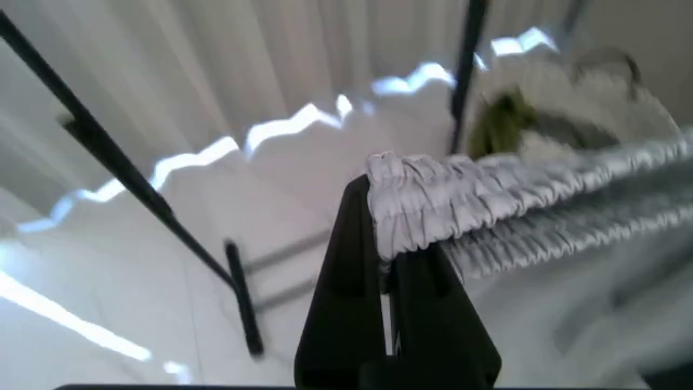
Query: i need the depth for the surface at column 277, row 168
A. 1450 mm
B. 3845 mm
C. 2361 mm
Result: A
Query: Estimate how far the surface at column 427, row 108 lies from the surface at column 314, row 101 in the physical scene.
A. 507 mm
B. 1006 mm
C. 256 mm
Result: A
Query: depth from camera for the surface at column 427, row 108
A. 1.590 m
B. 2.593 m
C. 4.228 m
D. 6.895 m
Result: A
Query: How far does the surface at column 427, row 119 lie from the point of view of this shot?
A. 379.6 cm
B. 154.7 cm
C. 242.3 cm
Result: B
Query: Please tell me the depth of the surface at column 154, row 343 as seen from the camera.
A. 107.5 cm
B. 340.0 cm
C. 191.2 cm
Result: A
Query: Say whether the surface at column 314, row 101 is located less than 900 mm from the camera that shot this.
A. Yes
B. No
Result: B
